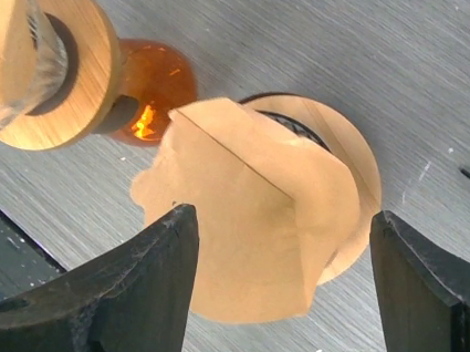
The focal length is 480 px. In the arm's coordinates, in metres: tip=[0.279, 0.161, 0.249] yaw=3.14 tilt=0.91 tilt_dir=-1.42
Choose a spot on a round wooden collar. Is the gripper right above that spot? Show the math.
Round wooden collar: pixel (300, 109)
Going straight down, the gripper lands at: (316, 201)
Gap right in the picture ≈ -0.019 m
Gap up in the picture ≈ 0.052 m
Picture right, in the arm's axes = (cos(yaw), sin(yaw)) = (cos(3.14), sin(3.14)) = (-1.000, 0.002)
Picture up, in the arm's axes = (-sin(yaw), cos(yaw)) = (-0.002, -1.000)
Move = gap right × picture right + gap up × picture up = -0.019 × (-1.000, 0.002) + 0.052 × (-0.002, -1.000) = (0.019, -0.052) m
Goal = tip + move = (0.279, 0.161) + (0.019, -0.052) = (0.298, 0.109) m
Length of the move = √(0.019² + (-0.052)²) = 0.055 m
Lined up (within 0.02 m)? 0.055 ≥ 0.02, so no
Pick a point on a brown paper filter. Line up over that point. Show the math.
Brown paper filter: pixel (238, 182)
Going straight down, the gripper lands at: (316, 201)
Gap right in the picture ≈ -0.046 m
Gap up in the picture ≈ 0.009 m
Picture right, in the arm's axes = (cos(yaw), sin(yaw)) = (cos(3.14), sin(3.14)) = (-1.000, 0.002)
Picture up, in the arm's axes = (-sin(yaw), cos(yaw)) = (-0.002, -1.000)
Move = gap right × picture right + gap up × picture up = -0.046 × (-1.000, 0.002) + 0.009 × (-0.002, -1.000) = (0.046, -0.009) m
Goal = tip + move = (0.279, 0.161) + (0.046, -0.009) = (0.325, 0.152) m
Length of the move = √(0.046² + (-0.009)²) = 0.047 m
Lined up to begin with (within 0.02 m)? 0.047 ≥ 0.02, so no
